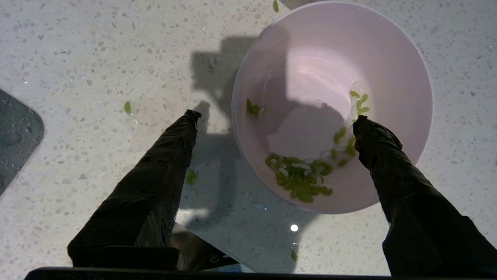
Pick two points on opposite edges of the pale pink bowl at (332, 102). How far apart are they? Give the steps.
Real span ≈ 12.6 cm
Edge pixels: (258, 177), (404, 32)
Span in pixels = √((404 - 258)² + (177 - 32)²) = 206 px
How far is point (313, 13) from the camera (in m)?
0.154
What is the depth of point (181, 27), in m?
0.181
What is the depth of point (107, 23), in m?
0.172
